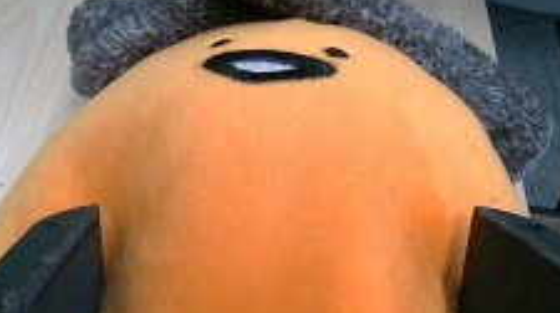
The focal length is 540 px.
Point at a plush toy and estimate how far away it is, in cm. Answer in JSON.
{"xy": [299, 130], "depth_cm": 8.3}
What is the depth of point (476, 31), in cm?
27.4
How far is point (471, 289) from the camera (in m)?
0.087
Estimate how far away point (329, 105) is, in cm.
8.6
